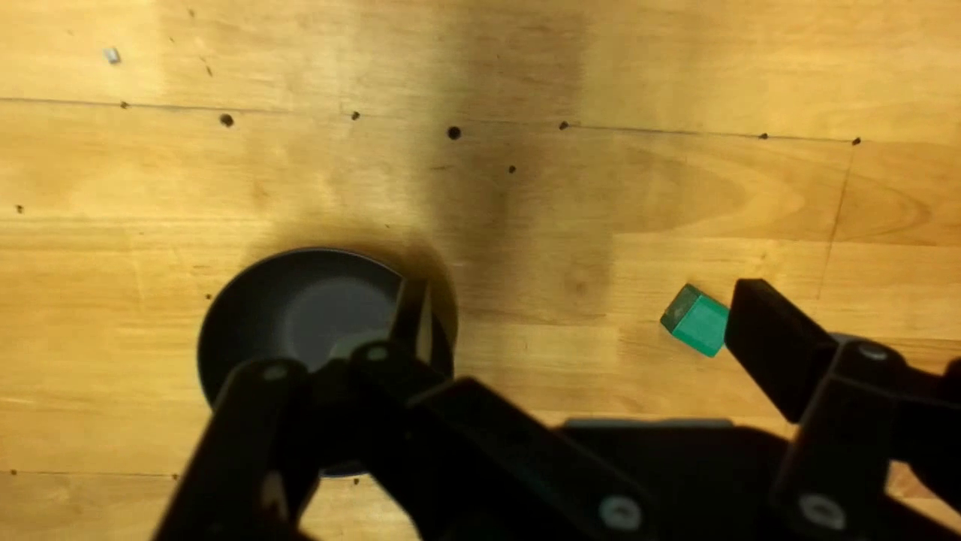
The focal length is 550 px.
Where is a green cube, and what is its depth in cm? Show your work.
Position in the image: (695, 314)
Edges: (684, 343), (712, 299)
Span in pixels = √((712 - 684)² + (343 - 299)²) = 52 px
Real span ≈ 3.9 cm
Distance = focal length × real span / span in pixels = 550 × 3.9 / 52 = 41.2 cm
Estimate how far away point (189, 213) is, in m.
0.407
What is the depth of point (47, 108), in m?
0.387
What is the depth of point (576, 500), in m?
0.068
